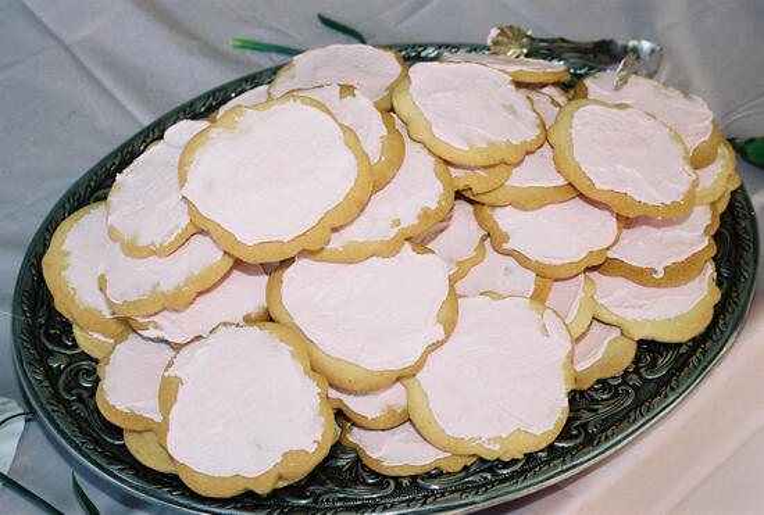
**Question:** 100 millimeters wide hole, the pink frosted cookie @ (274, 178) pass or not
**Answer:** Yes.

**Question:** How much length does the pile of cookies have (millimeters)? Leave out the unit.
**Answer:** 305

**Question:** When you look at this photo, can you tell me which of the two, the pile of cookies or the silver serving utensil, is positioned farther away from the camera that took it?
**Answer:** silver serving utensil

